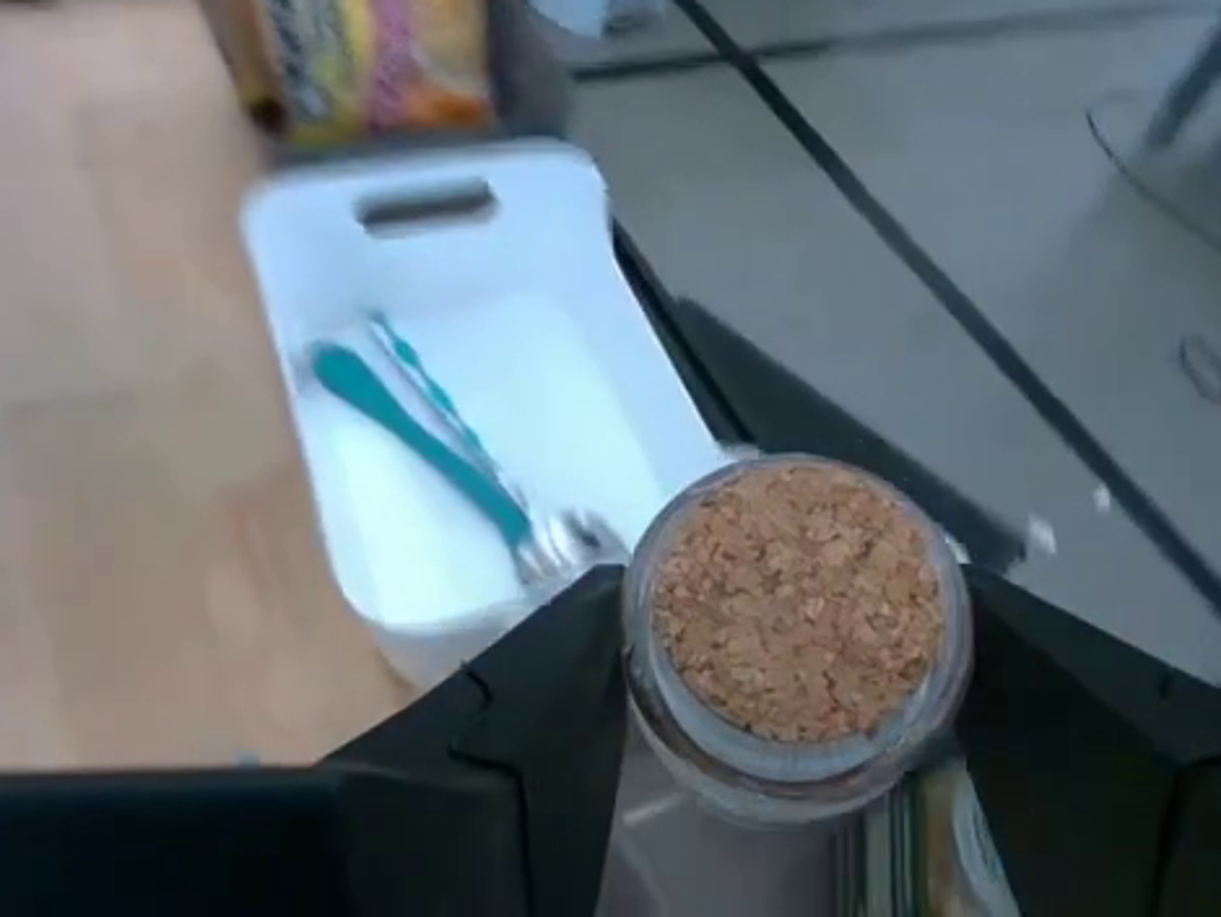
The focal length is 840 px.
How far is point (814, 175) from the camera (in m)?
1.971
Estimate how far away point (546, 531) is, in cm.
32.5
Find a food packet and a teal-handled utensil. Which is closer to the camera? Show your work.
Food packet: pixel (352, 55), depth ≈ 40.9 cm
Teal-handled utensil: pixel (346, 375), depth ≈ 35.9 cm
Compare the depths: 35.9 < 40.9
Closer to the camera: teal-handled utensil
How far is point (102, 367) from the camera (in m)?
0.347
